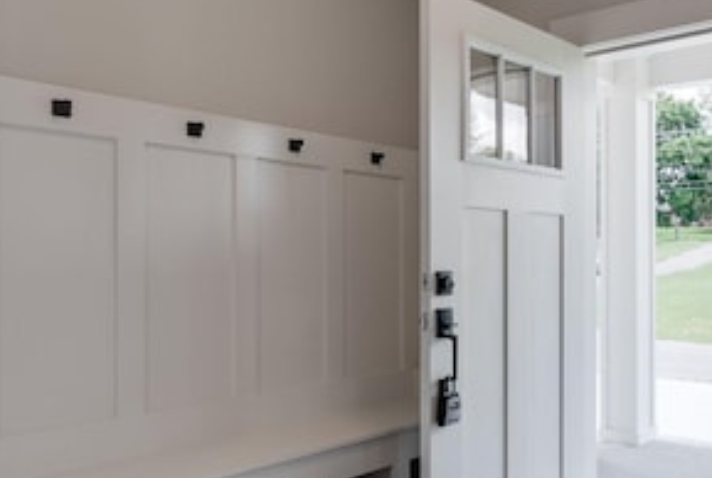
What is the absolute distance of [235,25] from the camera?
294 cm

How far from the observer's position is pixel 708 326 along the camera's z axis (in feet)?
18.9

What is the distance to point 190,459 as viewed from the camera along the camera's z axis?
8.21 feet

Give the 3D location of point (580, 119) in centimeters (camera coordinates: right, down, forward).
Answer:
(94, -50, 291)

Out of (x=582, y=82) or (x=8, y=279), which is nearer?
(x=8, y=279)

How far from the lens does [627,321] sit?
426cm

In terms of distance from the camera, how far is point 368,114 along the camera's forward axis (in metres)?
3.40

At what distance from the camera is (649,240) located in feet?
14.2

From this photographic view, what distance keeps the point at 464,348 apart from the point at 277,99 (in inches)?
51.2

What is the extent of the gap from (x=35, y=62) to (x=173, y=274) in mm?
769

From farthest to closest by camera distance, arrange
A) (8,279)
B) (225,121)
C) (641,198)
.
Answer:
(641,198), (225,121), (8,279)

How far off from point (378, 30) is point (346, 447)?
1.90 m

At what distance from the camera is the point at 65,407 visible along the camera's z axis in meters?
2.44

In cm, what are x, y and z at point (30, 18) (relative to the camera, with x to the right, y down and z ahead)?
(-95, -67, 248)

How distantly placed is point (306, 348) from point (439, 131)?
110cm

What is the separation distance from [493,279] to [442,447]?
23.7 inches

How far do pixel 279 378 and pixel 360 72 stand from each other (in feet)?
4.61

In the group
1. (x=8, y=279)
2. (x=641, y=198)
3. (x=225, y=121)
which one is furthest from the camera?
(x=641, y=198)

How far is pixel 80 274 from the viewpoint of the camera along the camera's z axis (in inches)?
97.4

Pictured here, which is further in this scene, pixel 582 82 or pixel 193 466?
pixel 582 82

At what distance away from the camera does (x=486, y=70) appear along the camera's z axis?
8.44 ft

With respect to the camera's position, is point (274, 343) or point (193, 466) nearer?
point (193, 466)

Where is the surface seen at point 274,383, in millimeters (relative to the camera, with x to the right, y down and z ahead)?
(-281, 549, 2906)
